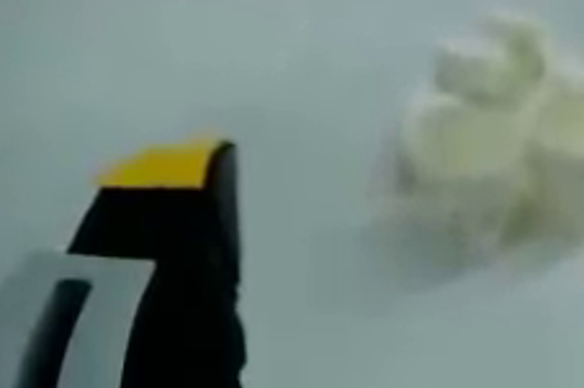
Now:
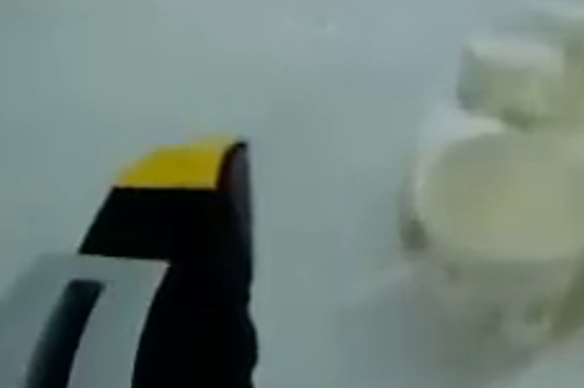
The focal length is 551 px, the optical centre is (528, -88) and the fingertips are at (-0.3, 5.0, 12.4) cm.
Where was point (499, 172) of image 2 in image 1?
[462, 130]
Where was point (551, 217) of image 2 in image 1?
[500, 163]
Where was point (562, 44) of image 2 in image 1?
[509, 47]
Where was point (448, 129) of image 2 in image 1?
[430, 100]
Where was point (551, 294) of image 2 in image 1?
[499, 209]
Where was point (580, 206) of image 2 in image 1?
[513, 151]
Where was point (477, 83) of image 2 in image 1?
[451, 72]
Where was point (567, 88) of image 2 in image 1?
[513, 76]
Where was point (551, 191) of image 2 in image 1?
[501, 145]
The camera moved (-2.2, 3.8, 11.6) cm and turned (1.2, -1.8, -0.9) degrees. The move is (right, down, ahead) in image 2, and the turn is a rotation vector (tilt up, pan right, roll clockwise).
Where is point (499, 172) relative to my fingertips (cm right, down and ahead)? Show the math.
In image 1: (462, 130)
Lens distortion: large, but it mostly cancels out here
Corrected for the turn = (462, 130) rotated by (-1.2, 1.8, 0.9) degrees = (475, 142)
Disparity in y = 142 - 172 = -30 px
Pixels from centre = 142 - (-88) = 230 px
Depth = (focal length · move down - pixels from centre · move ahead) / disparity = (551 · 3.8 - 230 · 11.6) / (-30) = (2093.8 - 2668) / (-30) = -574.2 / (-30) = 19.1 cm
Right of the camera ≈ -1.1 cm
Down from the camera ≈ 9.8 cm
From the fingertips = (right, down, depth) - fingertips = (-1.1, 9.8, 19.1) - (-0.3, 5.0, 12.4) = (-0.8, 4.8, 6.7) cm
Between the fingers? no
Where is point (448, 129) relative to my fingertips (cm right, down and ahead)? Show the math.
In image 1: (430, 100)
Lens distortion: too large to triangulate
Depth ≈ 24.6 cm
Right of the camera ≈ -3.8 cm
Down from the camera ≈ 10.4 cm
From the fingertips = (right, down, depth) - fingertips = (-3.8, 10.4, 24.6) - (-0.3, 5.0, 12.4) = (-3.5, 5.4, 12.2) cm
Between the fingers? no
